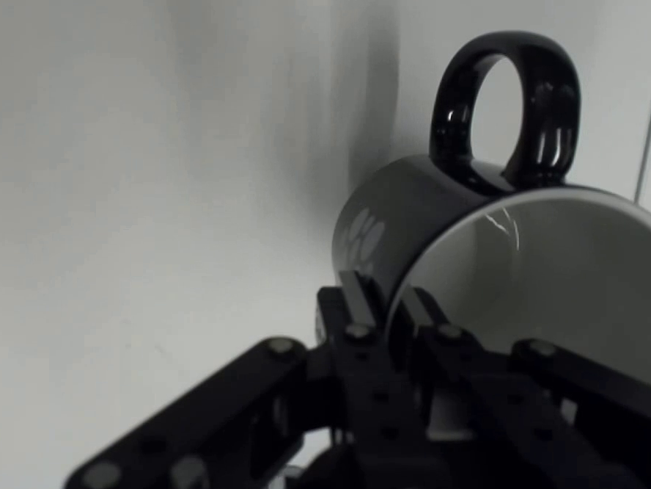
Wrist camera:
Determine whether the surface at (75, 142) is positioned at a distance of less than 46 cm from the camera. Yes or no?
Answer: Yes.
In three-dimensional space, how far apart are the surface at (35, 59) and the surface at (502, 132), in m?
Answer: Somewhere around 0.23 m.
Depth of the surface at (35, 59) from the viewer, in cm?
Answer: Roughly 24 cm from the viewpoint.
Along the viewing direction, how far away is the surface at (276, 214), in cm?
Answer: Roughly 29 cm from the viewpoint.
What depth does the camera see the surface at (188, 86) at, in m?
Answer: Maybe 0.26 m.
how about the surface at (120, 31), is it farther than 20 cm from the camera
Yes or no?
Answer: Yes.
